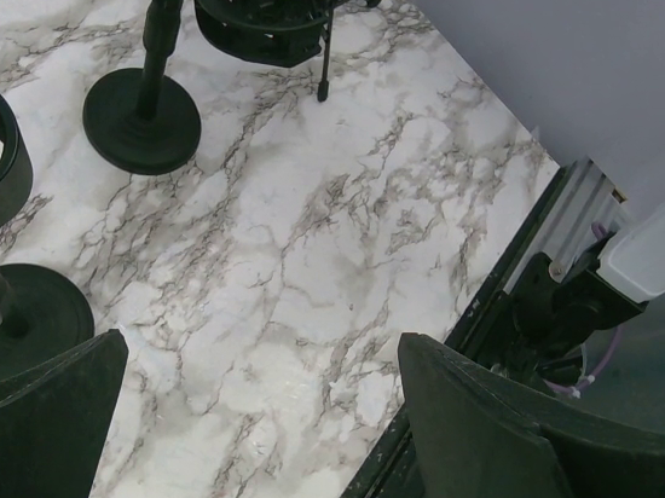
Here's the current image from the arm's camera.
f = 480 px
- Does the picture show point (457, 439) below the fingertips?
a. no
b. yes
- b
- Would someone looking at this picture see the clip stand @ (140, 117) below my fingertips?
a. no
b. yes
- a
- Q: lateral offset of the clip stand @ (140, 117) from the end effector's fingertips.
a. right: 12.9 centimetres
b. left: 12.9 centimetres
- b
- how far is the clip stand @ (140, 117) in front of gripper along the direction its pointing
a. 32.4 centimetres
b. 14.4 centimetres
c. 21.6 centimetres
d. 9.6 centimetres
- a
